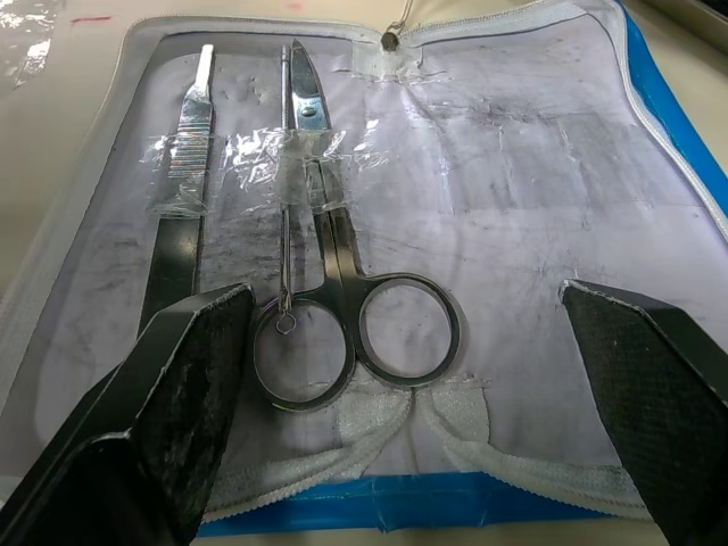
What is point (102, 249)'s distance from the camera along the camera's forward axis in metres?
0.106

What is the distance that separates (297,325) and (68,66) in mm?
130

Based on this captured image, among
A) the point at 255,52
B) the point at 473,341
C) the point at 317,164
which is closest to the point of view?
the point at 473,341

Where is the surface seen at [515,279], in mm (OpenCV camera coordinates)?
(37, 2, 107)

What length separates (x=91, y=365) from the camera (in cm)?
8.9

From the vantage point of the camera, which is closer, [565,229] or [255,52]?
[565,229]

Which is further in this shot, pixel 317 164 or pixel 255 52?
pixel 255 52

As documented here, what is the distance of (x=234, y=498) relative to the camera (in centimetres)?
7.9

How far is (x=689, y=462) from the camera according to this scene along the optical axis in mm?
62

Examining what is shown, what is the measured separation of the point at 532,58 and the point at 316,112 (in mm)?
81

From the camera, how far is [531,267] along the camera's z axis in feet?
0.356

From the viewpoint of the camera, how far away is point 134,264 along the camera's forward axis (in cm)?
10.4

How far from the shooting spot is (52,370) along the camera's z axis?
0.088m

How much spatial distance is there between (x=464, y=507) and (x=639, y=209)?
0.091m

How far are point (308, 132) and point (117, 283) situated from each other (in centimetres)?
6.5

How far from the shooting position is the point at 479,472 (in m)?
0.083

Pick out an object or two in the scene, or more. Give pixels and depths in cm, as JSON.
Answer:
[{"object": "flat handle", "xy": [183, 228], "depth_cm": 11.0}]

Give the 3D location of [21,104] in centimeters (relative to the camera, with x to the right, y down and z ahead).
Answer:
(-10.7, -5.2, 13.8)
